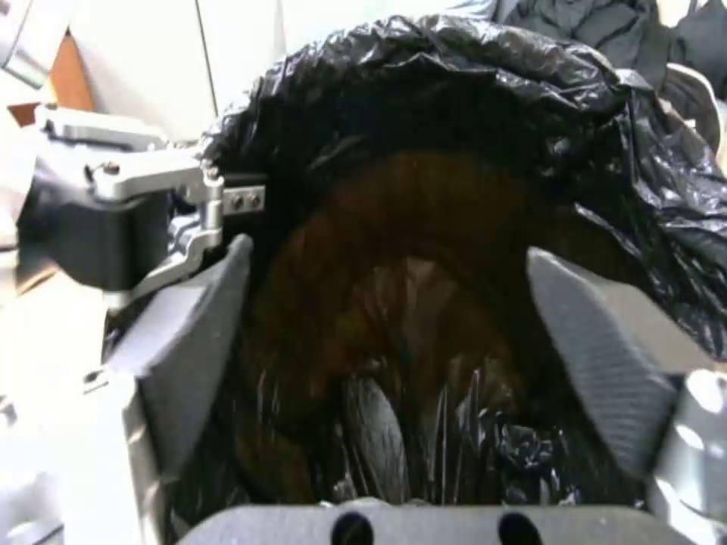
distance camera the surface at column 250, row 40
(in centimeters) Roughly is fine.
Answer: Around 170 centimeters.
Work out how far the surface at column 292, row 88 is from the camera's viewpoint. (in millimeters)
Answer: That's 177 millimeters.
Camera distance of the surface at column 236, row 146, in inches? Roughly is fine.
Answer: About 7 inches.
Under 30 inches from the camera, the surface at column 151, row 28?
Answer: no
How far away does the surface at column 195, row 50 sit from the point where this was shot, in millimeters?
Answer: Looks like 1662 millimeters.
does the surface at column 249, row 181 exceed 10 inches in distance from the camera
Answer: no
